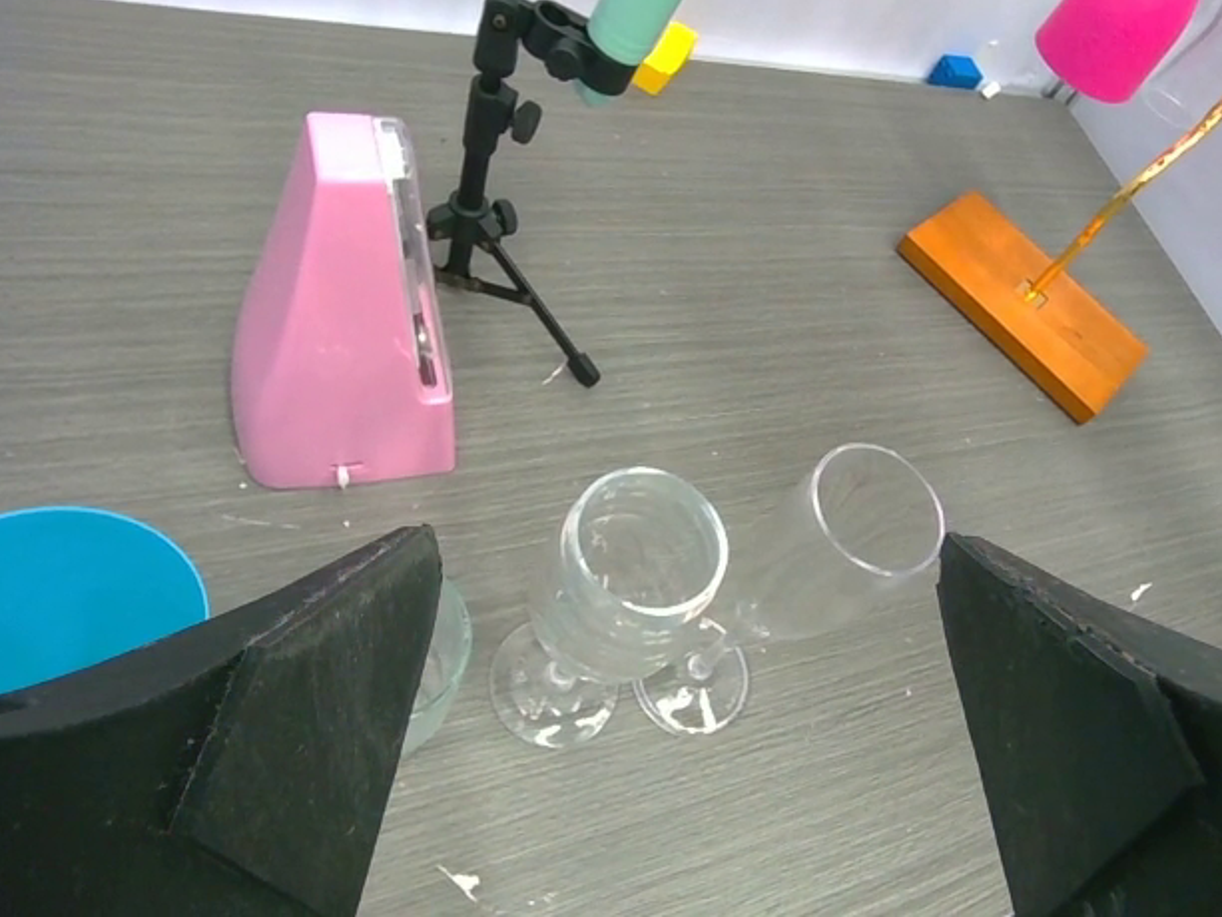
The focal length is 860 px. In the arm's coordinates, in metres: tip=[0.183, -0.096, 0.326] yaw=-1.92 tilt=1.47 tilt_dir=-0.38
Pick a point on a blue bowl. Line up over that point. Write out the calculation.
Blue bowl: pixel (52, 587)
Spot straight below the gripper: (469, 840)
Gap right in the image ≈ -0.158 m
Gap up in the image ≈ 0.048 m
Image right, in the arm's axes = (cos(yaw), sin(yaw)) = (cos(-1.92), sin(-1.92)) = (-0.342, -0.940)
Image up, in the arm's axes = (-sin(yaw), cos(yaw)) = (0.940, -0.342)
Move = gap right × image right + gap up × image up = -0.158 × (-0.342, -0.940) + 0.048 × (0.940, -0.342) = (0.099, 0.132) m
Goal = tip + move = (0.183, -0.096) + (0.099, 0.132) = (0.282, 0.036) m
Distance to move = √(0.099² + 0.132²) = 0.165 m
Already lined up (within 0.02 m)? 0.165 ≥ 0.02, so no
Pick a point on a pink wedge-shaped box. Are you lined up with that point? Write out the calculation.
Pink wedge-shaped box: pixel (339, 359)
Spot straight below the gripper: (469, 840)
Gap right in the image ≈ -0.096 m
Gap up in the image ≈ 0.180 m
Image right, in the arm's axes = (cos(yaw), sin(yaw)) = (cos(-1.92), sin(-1.92)) = (-0.342, -0.940)
Image up, in the arm's axes = (-sin(yaw), cos(yaw)) = (0.940, -0.342)
Move = gap right × image right + gap up × image up = -0.096 × (-0.342, -0.940) + 0.180 × (0.940, -0.342) = (0.202, 0.029) m
Goal = tip + move = (0.183, -0.096) + (0.202, 0.029) = (0.385, -0.067) m
Distance to move = √(0.202² + 0.029²) = 0.204 m
Lined up (within 0.02 m)? 0.204 ≥ 0.02, so no
